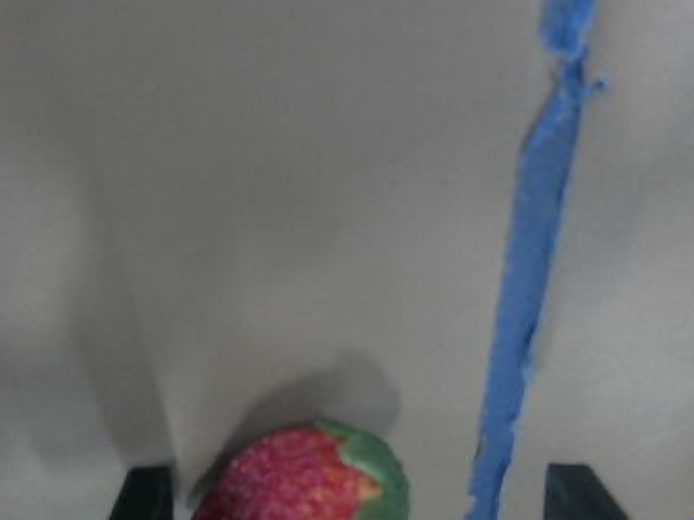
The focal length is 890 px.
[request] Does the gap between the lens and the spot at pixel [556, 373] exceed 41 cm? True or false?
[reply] false
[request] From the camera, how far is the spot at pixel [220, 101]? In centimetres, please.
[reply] 10.7 cm.
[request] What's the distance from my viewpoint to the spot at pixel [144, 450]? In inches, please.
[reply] About 5.6 in from the camera.
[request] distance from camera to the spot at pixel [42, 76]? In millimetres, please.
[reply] Its depth is about 96 mm.
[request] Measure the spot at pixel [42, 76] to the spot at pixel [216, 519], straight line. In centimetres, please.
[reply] Best guess: 8.0 cm.
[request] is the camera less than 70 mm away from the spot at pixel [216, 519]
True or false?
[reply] false
